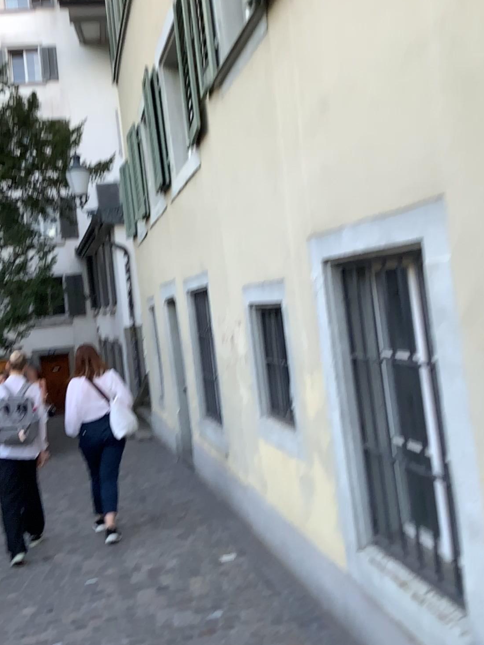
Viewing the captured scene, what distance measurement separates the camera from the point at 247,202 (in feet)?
14.8

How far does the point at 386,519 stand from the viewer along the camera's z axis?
317cm

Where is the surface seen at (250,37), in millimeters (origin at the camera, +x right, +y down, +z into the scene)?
(48, -1646, 3977)

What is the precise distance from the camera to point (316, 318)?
11.4ft

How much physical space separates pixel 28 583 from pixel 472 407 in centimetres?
394

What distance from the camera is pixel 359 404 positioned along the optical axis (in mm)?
3338

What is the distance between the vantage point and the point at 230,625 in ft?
12.4

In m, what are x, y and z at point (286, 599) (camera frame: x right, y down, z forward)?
(0.25, 1.56, 4.03)

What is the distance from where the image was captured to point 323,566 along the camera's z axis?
3.85m

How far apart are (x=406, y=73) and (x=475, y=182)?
0.53 m

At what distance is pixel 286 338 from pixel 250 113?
138 cm

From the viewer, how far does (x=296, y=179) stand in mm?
3466

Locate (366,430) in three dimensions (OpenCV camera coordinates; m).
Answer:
(0.58, 0.51, 3.31)

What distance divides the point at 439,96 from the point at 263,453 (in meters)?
3.25

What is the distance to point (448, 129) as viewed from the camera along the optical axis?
2.06m

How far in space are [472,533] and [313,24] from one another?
216cm

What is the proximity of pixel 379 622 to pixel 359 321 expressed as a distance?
1.34 meters

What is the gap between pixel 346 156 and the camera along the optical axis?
284 centimetres
